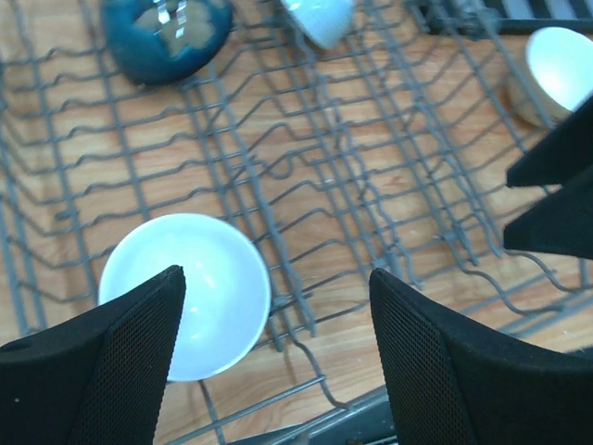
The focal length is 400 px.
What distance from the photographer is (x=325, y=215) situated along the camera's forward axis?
39.2 cm

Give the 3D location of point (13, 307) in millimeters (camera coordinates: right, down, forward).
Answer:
(-222, 67, 299)

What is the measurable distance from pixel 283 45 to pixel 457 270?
0.990 ft

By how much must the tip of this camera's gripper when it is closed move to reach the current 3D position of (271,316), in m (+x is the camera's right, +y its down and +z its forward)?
(-0.014, 0.062, 0.198)

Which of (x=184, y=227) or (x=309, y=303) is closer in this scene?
(x=184, y=227)

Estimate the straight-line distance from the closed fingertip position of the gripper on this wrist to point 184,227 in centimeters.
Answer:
16.2

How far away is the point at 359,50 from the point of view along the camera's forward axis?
0.469 meters

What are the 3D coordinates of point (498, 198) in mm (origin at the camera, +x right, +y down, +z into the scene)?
(223, -26, 451)

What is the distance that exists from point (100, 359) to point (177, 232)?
220 mm

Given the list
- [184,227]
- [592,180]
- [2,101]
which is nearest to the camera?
[592,180]

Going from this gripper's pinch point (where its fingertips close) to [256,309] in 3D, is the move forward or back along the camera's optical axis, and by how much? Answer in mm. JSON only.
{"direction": "forward", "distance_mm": 140}

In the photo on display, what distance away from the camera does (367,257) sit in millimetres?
389

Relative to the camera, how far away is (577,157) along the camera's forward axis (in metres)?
0.222

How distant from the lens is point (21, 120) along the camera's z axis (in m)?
0.345

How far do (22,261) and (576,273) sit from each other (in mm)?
543

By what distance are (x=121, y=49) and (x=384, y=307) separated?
31.0 cm

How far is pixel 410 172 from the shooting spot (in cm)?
43.2

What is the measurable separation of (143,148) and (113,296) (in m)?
0.157

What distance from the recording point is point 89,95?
369 mm

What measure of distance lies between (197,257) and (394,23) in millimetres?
379

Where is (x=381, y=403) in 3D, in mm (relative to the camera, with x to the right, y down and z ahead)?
(74, 159, 353)

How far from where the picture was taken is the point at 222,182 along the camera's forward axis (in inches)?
14.81

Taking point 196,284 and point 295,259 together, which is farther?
point 295,259

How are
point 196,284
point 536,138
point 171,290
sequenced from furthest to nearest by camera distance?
point 536,138 > point 196,284 > point 171,290

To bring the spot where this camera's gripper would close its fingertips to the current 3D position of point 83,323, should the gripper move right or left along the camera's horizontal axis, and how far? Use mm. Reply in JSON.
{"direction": "left", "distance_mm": 41}

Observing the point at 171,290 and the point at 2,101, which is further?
the point at 2,101

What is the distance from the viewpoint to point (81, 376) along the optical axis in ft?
0.234
